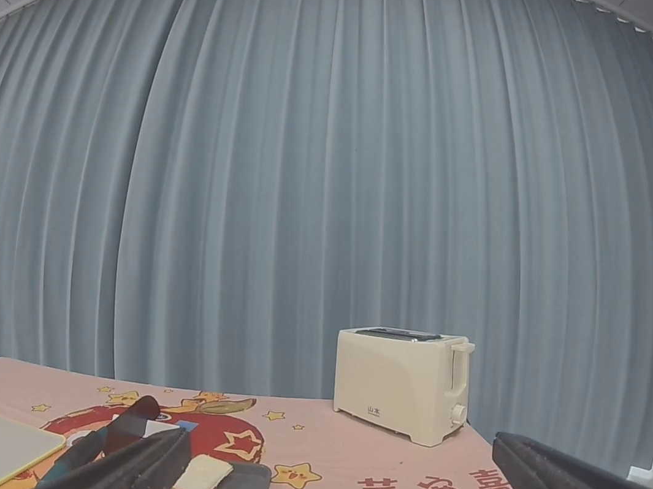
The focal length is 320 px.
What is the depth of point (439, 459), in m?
0.398
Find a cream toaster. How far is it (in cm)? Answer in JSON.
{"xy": [400, 379], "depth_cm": 48.3}
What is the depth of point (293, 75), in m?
1.175
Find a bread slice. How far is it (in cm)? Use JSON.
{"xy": [203, 474], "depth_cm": 29.9}
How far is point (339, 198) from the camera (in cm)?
115.7
